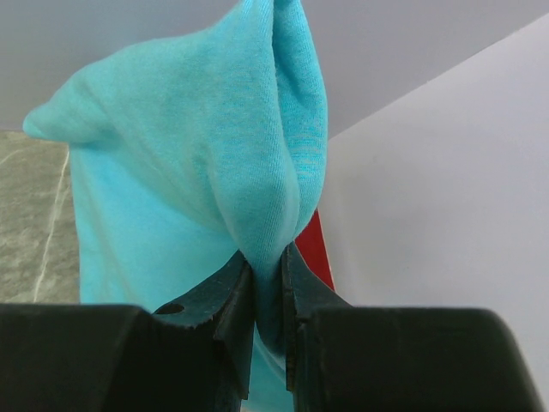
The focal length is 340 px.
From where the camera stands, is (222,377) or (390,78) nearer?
(222,377)

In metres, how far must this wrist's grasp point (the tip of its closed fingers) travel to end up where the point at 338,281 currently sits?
0.430

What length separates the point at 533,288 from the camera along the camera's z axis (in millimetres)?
338

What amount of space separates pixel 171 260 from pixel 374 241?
1.224 ft

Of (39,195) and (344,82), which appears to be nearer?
(39,195)

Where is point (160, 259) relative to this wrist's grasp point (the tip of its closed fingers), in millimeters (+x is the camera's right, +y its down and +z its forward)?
(-58, 11, 27)

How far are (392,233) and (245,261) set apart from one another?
0.392 metres

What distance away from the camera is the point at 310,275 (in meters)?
0.099

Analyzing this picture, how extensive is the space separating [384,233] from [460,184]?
4.95 inches

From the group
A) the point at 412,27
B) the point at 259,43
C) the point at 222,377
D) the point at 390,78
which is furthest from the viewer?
the point at 390,78

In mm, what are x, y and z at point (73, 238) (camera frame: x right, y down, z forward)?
(-208, 34, 335)

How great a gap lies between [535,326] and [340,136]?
0.343 metres

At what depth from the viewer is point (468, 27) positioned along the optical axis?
313 millimetres

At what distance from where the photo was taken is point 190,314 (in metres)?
0.069

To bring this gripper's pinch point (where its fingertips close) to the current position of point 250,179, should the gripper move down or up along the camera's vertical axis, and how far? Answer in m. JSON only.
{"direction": "up", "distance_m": 0.027}

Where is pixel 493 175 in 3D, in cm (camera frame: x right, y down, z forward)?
(22.9, -3.1, 36.0)

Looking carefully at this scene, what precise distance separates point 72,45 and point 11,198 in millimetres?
168

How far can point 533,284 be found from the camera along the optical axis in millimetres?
338

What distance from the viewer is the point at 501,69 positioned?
1.139ft

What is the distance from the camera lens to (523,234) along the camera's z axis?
0.342 m

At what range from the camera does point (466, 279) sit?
39.1 centimetres

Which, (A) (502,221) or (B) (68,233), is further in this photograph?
(A) (502,221)

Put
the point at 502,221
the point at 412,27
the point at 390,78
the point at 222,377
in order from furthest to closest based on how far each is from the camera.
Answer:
the point at 390,78, the point at 502,221, the point at 412,27, the point at 222,377

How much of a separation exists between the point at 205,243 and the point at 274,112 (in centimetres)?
7.8

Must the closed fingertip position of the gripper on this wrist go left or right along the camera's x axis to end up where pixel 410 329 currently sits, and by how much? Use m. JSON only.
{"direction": "right", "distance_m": 0.018}

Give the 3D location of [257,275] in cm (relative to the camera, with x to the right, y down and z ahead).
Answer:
(-0.9, 2.7, 12.6)

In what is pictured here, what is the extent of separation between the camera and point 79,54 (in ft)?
0.812
